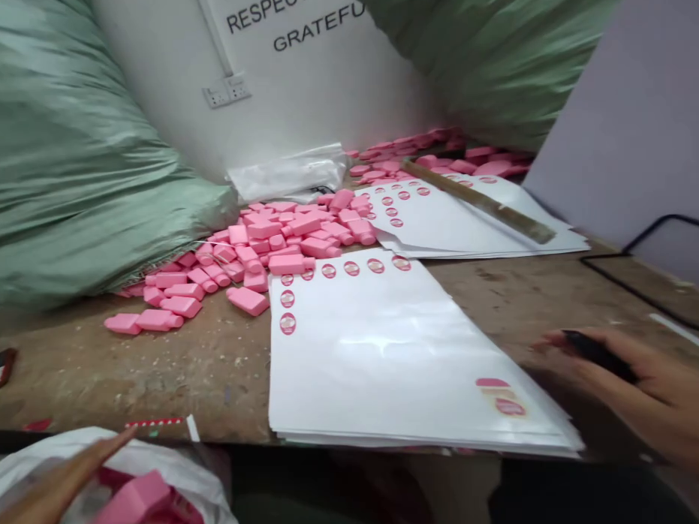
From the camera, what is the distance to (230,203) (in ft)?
1.732

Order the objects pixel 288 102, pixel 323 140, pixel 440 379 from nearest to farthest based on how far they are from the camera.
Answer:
pixel 440 379 < pixel 288 102 < pixel 323 140

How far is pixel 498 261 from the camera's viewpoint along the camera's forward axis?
0.513 m

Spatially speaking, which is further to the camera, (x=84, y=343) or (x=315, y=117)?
(x=315, y=117)

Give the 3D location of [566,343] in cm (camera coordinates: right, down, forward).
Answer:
(17.0, 9.4, 29.5)

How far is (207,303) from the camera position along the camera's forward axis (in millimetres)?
415

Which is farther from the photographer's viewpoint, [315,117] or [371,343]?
[315,117]

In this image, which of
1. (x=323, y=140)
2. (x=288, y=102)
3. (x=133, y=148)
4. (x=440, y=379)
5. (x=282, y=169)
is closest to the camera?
(x=440, y=379)

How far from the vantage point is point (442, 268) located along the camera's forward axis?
0.489m

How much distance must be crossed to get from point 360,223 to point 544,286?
29.8 cm

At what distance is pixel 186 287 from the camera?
1.310 ft

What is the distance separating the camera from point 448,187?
668 mm

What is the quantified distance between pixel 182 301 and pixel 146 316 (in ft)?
0.260

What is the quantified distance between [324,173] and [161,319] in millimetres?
690

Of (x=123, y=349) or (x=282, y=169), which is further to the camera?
(x=282, y=169)

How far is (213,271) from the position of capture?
44.2cm

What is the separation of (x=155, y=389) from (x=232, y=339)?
14.9 centimetres

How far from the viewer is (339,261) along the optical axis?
479 mm

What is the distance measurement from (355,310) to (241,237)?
31.3cm

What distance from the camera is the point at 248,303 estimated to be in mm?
370

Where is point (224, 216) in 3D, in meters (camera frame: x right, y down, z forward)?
(-0.295, -0.151, 0.516)

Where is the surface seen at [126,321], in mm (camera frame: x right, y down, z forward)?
(-415, 159, 333)

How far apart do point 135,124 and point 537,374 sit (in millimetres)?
1020
